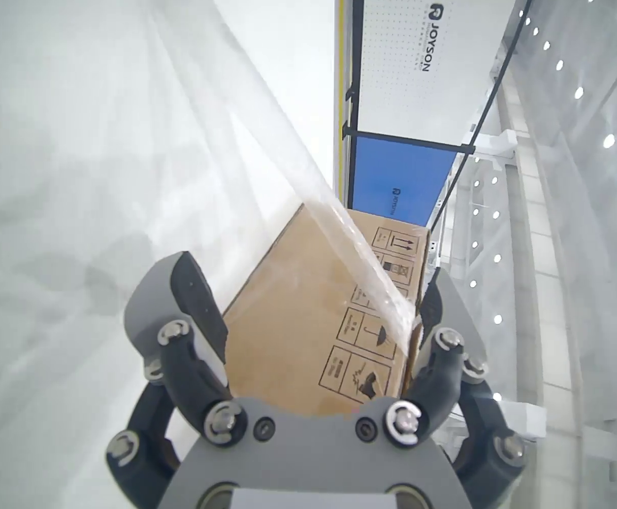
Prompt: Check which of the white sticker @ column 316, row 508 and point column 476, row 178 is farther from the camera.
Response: point column 476, row 178

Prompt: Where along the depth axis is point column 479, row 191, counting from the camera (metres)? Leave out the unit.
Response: 6.724

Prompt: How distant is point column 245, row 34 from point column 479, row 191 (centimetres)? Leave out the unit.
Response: 839.6

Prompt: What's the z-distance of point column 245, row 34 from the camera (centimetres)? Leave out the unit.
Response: 16.1

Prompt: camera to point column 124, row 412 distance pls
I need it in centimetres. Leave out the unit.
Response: 15.3

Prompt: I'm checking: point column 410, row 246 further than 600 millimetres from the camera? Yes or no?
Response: no

